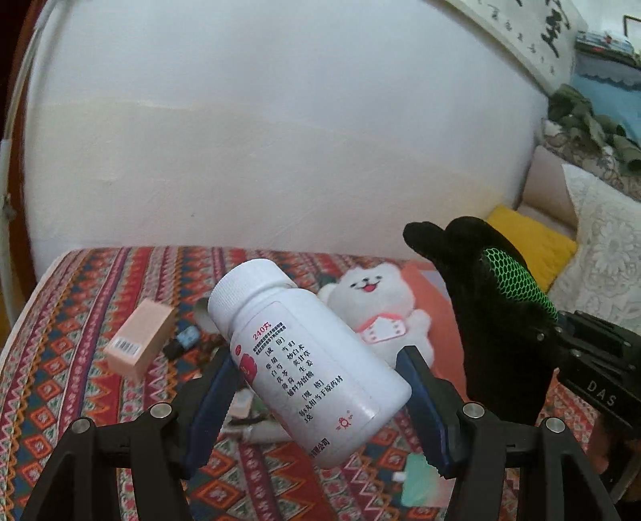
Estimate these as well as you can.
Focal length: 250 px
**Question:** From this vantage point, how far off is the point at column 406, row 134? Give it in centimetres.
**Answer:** 57.9

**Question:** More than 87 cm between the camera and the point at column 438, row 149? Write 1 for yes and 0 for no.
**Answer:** 0

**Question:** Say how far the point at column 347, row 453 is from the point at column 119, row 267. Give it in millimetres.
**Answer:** 552

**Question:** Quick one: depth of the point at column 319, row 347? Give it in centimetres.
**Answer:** 8.9

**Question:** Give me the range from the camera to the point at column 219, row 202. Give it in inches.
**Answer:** 21.8

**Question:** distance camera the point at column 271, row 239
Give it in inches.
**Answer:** 25.1

